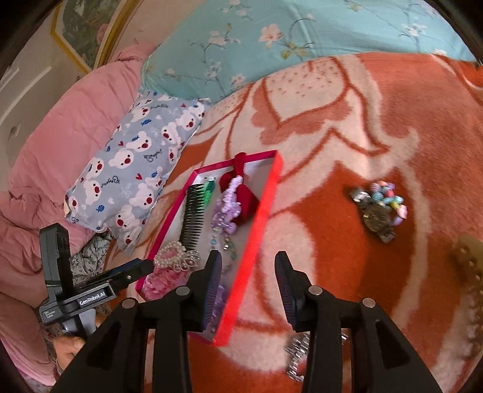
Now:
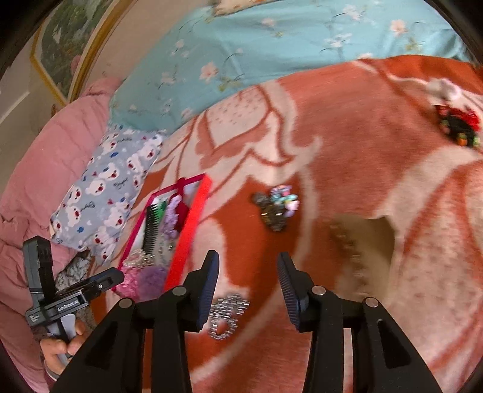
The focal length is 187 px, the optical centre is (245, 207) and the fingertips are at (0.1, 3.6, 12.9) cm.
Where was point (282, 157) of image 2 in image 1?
[374, 145]
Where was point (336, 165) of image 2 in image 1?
[442, 170]
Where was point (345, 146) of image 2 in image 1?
[446, 149]
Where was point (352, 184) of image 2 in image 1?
[462, 197]
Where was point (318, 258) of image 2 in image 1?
[437, 287]
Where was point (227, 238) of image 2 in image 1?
[316, 244]
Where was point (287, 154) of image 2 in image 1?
[381, 143]
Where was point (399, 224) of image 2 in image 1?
out of view
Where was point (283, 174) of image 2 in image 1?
[379, 167]
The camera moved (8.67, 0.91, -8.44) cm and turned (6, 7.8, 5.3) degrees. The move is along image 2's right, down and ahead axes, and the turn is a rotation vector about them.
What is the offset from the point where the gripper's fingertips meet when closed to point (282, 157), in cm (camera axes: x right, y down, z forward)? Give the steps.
In image 1: (374, 145)
Lens distortion: too large to triangulate
Depth by eye: about 34.4 cm
Right of the camera: about 7.1 cm
Down from the camera: about -9.6 cm
From the fingertips = (right, down, depth) - fingertips = (7.1, -9.6, 34.4) - (0.1, 3.6, 12.9) = (7.0, -13.2, 21.5) cm
If I closed now, would that point be between the fingertips? no
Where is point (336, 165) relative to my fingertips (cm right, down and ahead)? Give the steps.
In image 1: (442, 170)
Lens distortion: too large to triangulate
Depth by eye: about 24.8 cm
Right of the camera: about 13.5 cm
Down from the camera: about -6.2 cm
From the fingertips = (right, down, depth) - fingertips = (13.5, -6.2, 24.8) - (0.1, 3.6, 12.9) = (13.4, -9.8, 11.9) cm
If I closed now, would that point be between the fingertips? no
